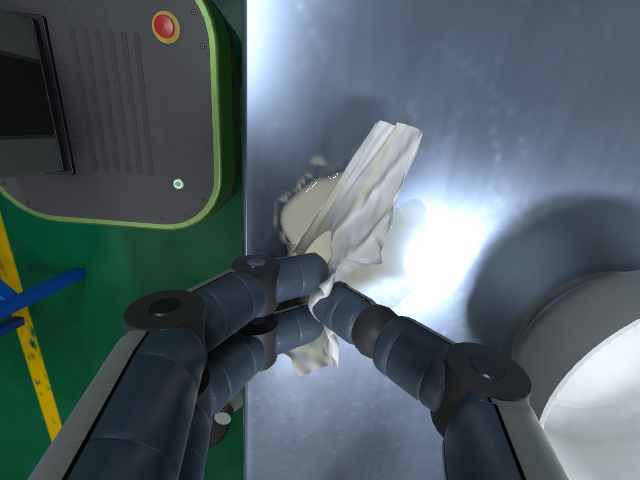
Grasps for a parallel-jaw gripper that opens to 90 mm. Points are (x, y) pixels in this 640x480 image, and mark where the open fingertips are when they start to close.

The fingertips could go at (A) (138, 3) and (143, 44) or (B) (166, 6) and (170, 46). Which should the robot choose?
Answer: B

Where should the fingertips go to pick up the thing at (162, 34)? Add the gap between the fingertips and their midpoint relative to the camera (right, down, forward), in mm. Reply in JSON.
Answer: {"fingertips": [[158, 43], [171, 9]], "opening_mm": 58, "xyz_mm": [-265, -364, 512]}

